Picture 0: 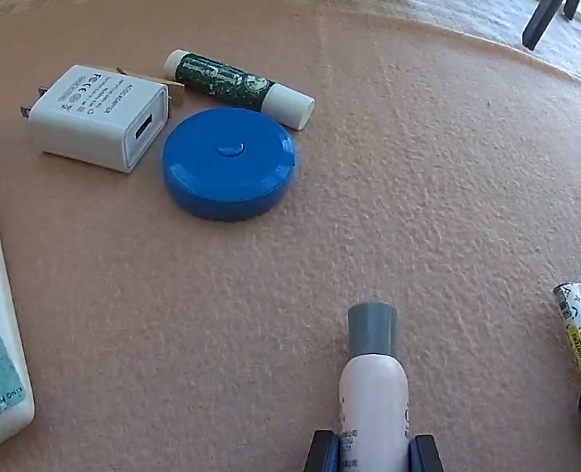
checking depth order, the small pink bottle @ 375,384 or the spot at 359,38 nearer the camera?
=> the small pink bottle @ 375,384
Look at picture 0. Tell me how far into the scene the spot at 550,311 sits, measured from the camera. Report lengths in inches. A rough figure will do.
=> 6 inches
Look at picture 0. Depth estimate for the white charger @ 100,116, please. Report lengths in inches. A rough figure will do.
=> 6 inches
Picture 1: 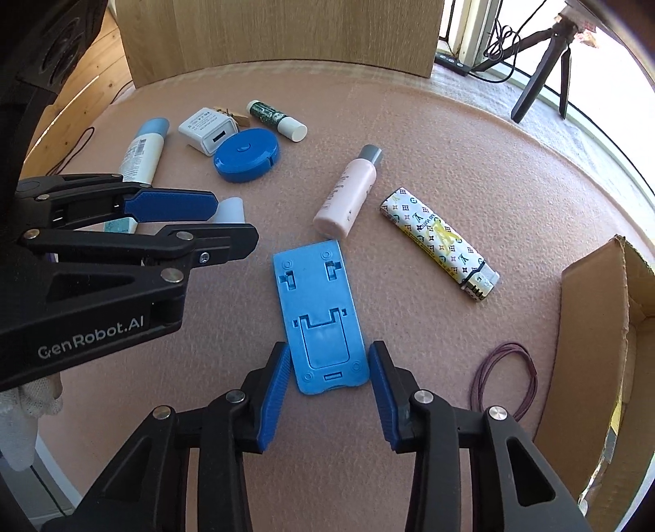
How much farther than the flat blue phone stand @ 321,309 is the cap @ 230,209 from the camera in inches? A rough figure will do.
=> 1 inch
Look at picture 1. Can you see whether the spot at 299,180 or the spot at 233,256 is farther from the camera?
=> the spot at 299,180
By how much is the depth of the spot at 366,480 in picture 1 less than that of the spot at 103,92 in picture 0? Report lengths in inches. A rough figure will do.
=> 2 inches
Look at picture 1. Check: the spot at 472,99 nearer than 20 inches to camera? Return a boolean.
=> true
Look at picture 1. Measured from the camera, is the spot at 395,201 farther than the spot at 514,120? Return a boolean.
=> false
